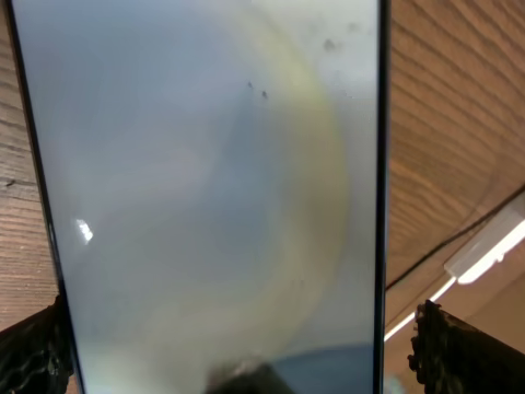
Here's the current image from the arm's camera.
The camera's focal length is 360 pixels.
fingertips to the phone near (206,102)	59 mm.
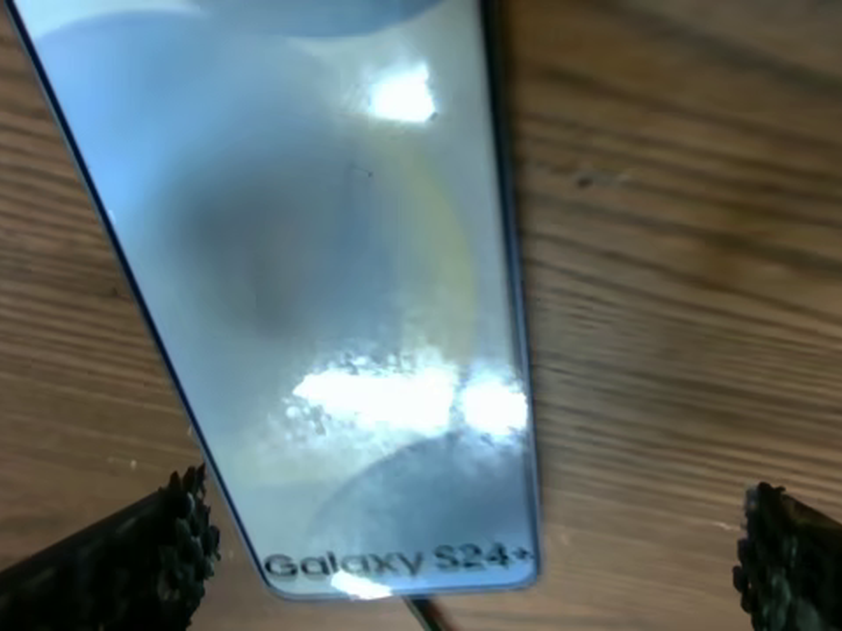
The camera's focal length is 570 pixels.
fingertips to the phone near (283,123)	74 mm.
